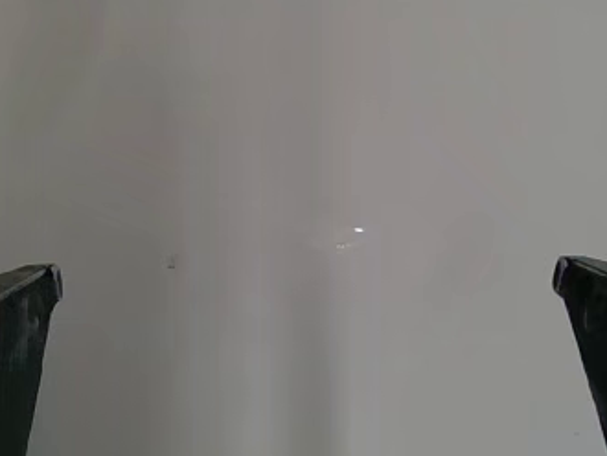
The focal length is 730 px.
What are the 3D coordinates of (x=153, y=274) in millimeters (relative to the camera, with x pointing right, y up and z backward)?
(-45, -14, -219)

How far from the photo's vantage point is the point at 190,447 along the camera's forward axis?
208 millimetres

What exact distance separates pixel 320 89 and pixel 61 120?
0.279ft

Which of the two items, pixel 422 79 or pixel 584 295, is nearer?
pixel 584 295

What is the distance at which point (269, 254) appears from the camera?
228 mm

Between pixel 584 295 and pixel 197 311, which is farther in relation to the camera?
pixel 197 311

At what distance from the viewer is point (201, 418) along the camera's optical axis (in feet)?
0.69

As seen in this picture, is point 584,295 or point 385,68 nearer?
point 584,295

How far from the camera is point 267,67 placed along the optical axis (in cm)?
24.3

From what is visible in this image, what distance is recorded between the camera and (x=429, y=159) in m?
0.25

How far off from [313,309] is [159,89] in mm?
86

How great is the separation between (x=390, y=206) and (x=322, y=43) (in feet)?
0.20

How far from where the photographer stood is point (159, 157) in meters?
0.23

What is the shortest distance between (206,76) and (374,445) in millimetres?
128

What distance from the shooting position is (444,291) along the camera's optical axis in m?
0.23

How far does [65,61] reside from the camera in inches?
8.95

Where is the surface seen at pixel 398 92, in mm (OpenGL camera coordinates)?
(33, 47, -251)

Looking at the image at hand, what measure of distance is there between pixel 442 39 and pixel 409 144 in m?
0.04

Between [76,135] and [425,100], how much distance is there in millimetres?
118

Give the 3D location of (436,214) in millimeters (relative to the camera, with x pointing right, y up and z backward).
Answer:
(44, 5, -242)

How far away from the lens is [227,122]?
0.23 m
